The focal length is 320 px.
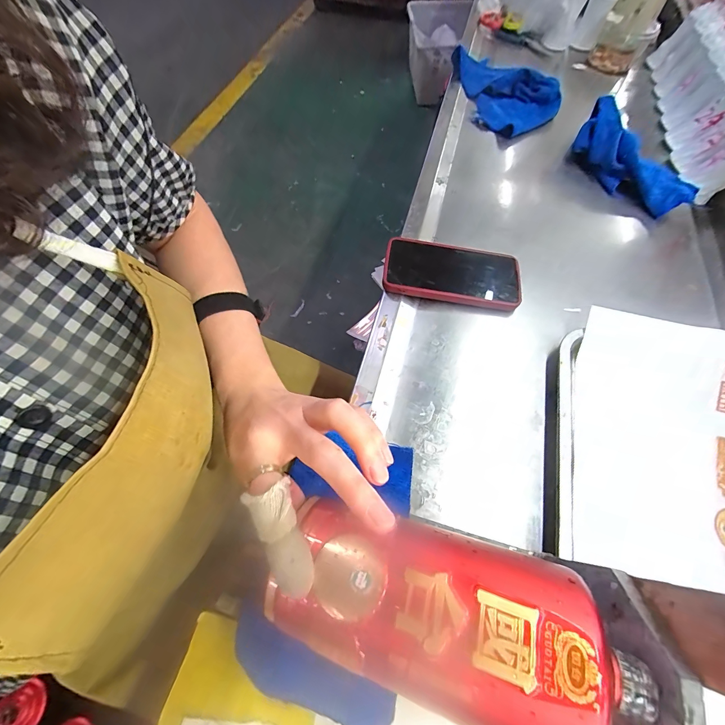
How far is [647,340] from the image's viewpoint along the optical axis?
0.355 m

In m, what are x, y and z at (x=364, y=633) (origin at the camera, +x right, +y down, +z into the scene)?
(0.001, 0.135, 0.162)

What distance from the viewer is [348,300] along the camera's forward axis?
50.32 inches

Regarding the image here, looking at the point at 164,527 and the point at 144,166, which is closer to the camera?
the point at 164,527

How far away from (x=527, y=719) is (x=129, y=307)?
29.1 cm

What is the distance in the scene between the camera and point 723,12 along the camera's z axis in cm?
67.5

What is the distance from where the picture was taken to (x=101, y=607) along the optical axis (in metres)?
0.170

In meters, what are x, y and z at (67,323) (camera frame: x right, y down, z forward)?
(-0.155, -0.020, 0.171)

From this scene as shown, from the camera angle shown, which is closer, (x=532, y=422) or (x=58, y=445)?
(x=58, y=445)

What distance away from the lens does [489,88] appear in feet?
2.120

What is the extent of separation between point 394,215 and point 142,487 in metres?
1.463

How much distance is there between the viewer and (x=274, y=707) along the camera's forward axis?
227 mm

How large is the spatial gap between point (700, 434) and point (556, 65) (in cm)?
90.8

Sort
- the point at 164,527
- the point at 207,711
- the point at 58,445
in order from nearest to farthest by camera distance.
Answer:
the point at 58,445 < the point at 164,527 < the point at 207,711

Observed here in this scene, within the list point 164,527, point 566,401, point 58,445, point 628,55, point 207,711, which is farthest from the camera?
point 628,55

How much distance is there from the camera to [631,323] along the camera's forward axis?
0.359m

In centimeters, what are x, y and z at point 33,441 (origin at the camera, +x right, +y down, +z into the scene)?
(-16.6, 4.0, 16.4)

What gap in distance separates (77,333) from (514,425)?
1.194 feet

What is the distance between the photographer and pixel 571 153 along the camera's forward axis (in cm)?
57.3

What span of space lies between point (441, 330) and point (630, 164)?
0.440 metres

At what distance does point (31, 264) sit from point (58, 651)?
7.34 inches

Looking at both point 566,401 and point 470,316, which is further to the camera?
point 470,316

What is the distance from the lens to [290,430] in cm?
20.6
